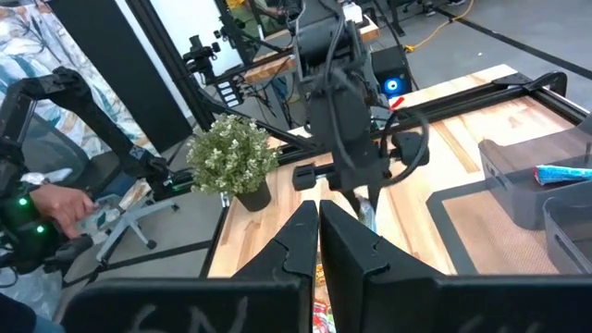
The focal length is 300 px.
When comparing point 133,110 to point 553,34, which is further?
point 133,110

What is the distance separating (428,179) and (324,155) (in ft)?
0.897

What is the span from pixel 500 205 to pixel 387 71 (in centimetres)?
168.1

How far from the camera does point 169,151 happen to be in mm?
3532

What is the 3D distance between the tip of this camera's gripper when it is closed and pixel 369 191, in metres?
0.331

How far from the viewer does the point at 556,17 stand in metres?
2.882

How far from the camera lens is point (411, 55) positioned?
11.142ft

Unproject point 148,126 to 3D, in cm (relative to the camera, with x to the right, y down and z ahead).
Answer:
(-161.0, -41.6, 332.2)

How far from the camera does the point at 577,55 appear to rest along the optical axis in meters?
2.248

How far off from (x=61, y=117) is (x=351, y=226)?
9.636 ft

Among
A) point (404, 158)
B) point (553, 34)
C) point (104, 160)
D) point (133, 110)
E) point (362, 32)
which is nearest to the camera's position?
point (404, 158)

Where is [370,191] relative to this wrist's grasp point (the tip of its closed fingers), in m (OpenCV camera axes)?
(0.097, 0.020, 0.314)

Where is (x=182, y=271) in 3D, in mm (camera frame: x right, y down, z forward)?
(-693, 672, 1870)

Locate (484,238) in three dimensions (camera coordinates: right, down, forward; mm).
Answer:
(279, 109, 438)

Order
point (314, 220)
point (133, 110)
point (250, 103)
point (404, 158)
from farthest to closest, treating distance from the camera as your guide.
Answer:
point (133, 110) → point (250, 103) → point (404, 158) → point (314, 220)

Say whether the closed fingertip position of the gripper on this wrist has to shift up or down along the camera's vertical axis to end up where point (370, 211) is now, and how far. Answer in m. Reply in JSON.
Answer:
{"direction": "down", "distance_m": 0.049}

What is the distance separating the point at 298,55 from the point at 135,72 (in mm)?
3265

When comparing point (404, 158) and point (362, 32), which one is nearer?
point (404, 158)

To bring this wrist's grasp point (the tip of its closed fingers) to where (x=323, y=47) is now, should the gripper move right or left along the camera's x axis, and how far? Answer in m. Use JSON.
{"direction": "right", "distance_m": 0.025}

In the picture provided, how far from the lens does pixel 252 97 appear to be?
6.338ft

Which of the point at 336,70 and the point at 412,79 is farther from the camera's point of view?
the point at 412,79

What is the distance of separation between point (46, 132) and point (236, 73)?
1.486 meters

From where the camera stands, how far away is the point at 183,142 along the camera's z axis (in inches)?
139.12

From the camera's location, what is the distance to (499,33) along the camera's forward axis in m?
3.043

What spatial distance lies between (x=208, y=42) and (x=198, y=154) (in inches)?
64.50

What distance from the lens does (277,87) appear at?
1813 millimetres

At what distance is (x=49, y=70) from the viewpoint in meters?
2.435
